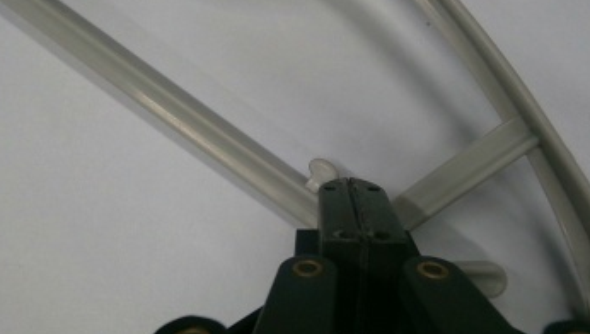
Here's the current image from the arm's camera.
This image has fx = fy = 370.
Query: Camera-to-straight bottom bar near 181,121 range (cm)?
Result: 13.4cm.
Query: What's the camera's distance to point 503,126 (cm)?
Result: 9.5cm.
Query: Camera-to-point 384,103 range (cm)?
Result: 12.9cm.
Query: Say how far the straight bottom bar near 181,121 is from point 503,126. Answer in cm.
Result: 10.3cm.
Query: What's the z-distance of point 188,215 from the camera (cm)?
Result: 12.5cm.
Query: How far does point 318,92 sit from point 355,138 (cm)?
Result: 2.2cm.
